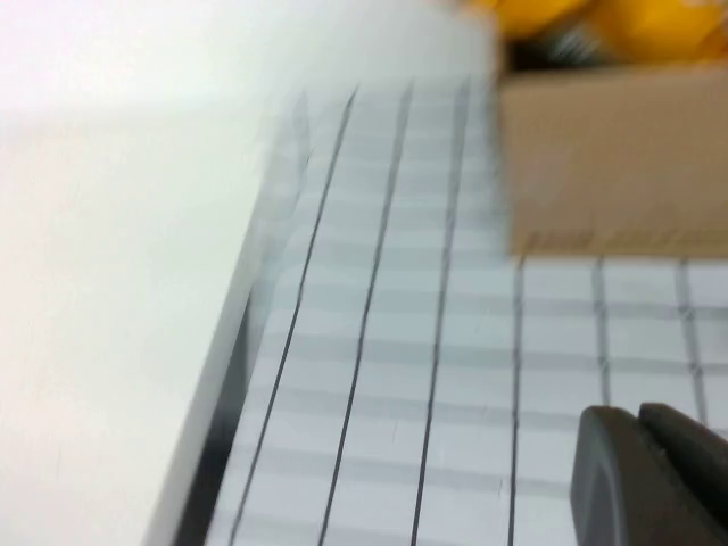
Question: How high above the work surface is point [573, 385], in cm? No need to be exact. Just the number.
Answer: 0

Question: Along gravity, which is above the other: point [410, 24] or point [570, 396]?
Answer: point [410, 24]

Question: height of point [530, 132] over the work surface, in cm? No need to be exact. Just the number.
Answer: 13

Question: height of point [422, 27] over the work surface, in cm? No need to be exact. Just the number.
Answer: 6

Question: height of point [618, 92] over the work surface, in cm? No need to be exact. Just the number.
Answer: 15

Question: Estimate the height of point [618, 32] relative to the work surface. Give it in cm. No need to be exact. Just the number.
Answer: 14

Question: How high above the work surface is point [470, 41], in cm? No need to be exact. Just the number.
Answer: 5

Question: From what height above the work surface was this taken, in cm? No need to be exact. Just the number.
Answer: 37

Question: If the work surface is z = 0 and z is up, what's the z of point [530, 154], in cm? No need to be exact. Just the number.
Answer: 11

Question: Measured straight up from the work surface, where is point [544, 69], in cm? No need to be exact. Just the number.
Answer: 10

